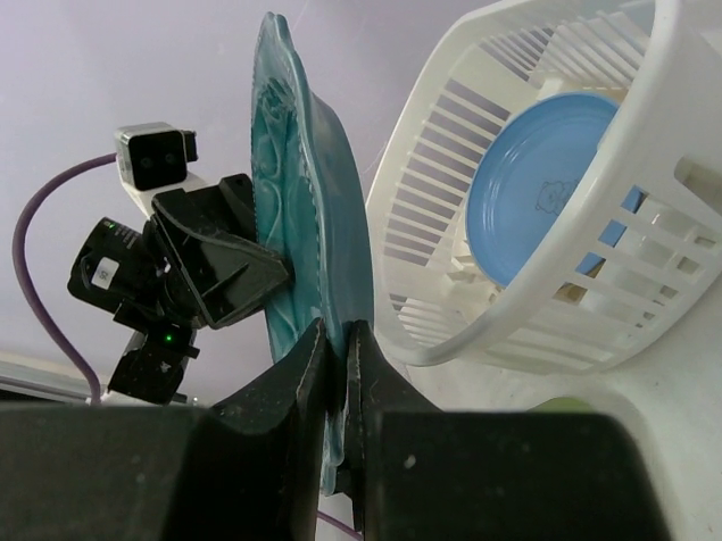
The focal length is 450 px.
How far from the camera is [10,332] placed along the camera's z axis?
75.6 centimetres

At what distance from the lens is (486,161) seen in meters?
0.51

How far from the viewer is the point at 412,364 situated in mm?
343

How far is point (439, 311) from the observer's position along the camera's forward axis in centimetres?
53.5

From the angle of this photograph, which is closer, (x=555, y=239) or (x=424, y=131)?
(x=555, y=239)

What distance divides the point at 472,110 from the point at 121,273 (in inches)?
18.22

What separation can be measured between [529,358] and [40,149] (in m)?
0.71

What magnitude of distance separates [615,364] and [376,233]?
12.67 inches

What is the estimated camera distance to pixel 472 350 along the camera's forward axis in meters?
0.30

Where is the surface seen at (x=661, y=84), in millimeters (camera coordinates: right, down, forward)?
(148, -92, 219)

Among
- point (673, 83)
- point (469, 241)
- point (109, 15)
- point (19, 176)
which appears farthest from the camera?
point (19, 176)

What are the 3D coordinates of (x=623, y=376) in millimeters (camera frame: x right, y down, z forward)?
(211, 85, 353)

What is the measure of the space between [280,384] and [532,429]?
0.06 metres

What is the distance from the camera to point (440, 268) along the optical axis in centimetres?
60.9

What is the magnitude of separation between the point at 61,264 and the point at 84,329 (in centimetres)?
12.8

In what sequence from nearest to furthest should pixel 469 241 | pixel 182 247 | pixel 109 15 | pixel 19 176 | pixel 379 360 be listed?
1. pixel 379 360
2. pixel 182 247
3. pixel 469 241
4. pixel 109 15
5. pixel 19 176

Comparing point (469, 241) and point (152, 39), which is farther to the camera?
point (152, 39)

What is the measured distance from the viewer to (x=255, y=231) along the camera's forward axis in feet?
1.06

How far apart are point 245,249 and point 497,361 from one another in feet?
0.73

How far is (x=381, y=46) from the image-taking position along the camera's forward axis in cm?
63.7

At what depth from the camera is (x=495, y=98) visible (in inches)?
22.47

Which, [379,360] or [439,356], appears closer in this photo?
[379,360]

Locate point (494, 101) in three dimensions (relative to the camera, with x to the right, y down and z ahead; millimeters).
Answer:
(172, -217, 574)
